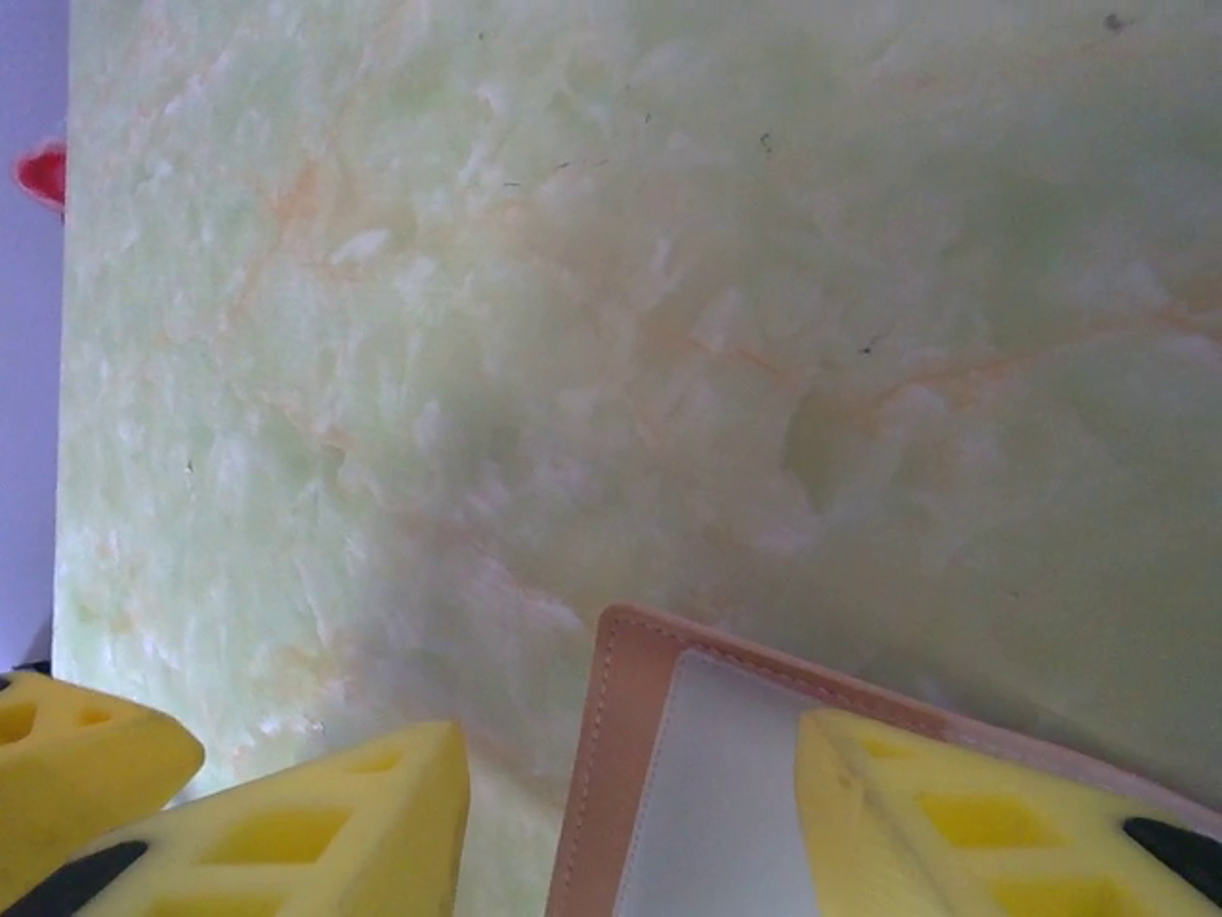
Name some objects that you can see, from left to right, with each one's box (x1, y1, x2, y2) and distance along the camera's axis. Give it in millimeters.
1. red object: [13, 139, 67, 216]; 448 mm
2. brown leather tray: [546, 606, 1222, 917]; 156 mm

